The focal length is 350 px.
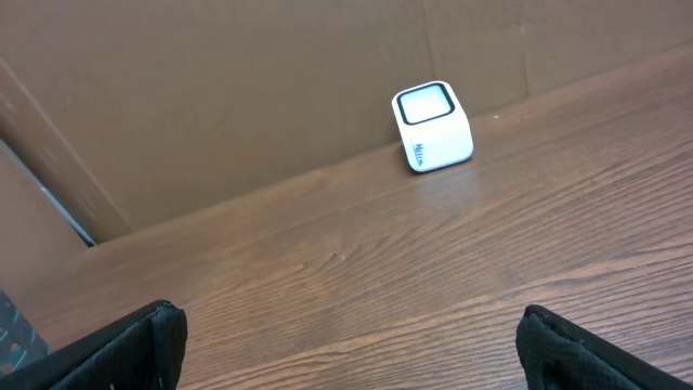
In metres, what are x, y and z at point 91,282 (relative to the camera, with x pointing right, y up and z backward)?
(-0.402, -0.136, -0.547)

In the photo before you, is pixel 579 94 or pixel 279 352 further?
pixel 579 94

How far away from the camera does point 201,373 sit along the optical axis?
320mm

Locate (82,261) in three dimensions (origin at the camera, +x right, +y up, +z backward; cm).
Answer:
(-47.4, -11.8, -62.4)

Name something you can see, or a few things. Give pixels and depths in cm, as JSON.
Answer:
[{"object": "brown cardboard wall", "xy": [217, 88], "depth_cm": 57.5}]

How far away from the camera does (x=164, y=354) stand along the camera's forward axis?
0.295 feet

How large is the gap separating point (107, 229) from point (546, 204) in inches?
30.78

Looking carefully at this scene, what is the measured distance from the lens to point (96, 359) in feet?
0.216

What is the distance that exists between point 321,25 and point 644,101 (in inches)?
18.13

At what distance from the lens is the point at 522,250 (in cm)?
31.8

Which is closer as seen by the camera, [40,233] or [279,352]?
[279,352]

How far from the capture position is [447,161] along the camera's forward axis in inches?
18.79

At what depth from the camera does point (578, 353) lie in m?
0.072

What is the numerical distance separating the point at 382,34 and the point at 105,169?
55.1 cm

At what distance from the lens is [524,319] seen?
9.4cm

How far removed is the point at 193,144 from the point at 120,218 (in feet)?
0.784

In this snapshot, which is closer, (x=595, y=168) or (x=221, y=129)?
(x=595, y=168)

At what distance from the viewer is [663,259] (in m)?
0.266
